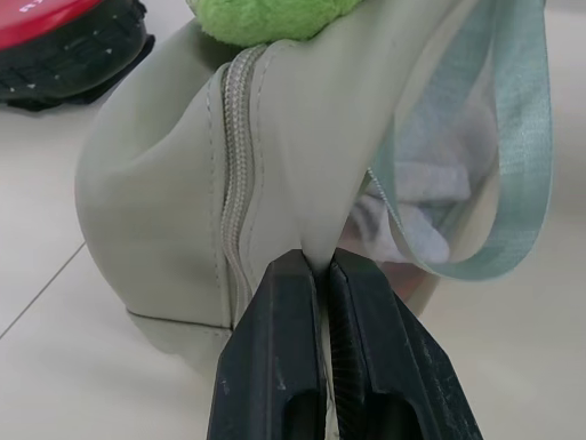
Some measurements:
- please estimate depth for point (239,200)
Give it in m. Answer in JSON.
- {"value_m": 0.109}
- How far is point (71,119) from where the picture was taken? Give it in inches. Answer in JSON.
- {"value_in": 13.4}
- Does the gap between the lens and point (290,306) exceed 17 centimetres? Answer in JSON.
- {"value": false}
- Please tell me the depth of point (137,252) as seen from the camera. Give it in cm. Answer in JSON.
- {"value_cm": 12.9}
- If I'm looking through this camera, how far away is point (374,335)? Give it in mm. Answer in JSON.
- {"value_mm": 67}
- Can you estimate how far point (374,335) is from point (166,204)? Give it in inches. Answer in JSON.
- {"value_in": 2.7}
